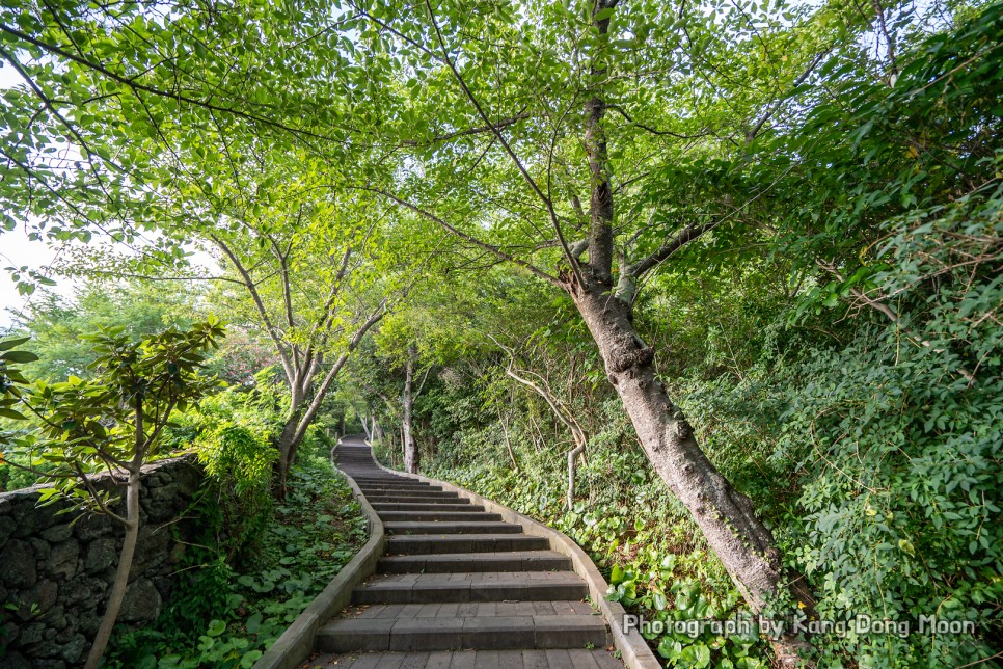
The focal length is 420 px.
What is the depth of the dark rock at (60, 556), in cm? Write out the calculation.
Opposite edges: (68, 540), (68, 578)
Actual size ≈ 24.9 cm
Size in the image = 578 − 540 = 38 px
Distance from the camera = focal length × actual size ÷ size in the image = 420 × 24.9 ÷ 38 = 275.2 cm
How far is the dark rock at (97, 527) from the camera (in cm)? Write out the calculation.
Opposite edges: (76, 535), (115, 521)
Actual size ≈ 29.1 cm
Size in the image = √((115 − 76)² + (535 − 521)²) = 41 px
Distance from the camera = focal length × actual size ÷ size in the image = 420 × 29.1 ÷ 41 = 298.1 cm
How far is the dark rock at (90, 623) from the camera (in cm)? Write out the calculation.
Opposite edges: (89, 609), (89, 640)
Actual size ≈ 20.7 cm
Size in the image = 640 − 609 = 31 px
Distance from the camera = focal length × actual size ÷ size in the image = 420 × 20.7 ÷ 31 = 280.5 cm
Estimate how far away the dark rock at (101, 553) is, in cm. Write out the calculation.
Opposite edges: (101, 537), (101, 571)
Actual size ≈ 23.6 cm
Size in the image = 571 − 537 = 34 px
Distance from the camera = focal length × actual size ÷ size in the image = 420 × 23.6 ÷ 34 = 291.5 cm
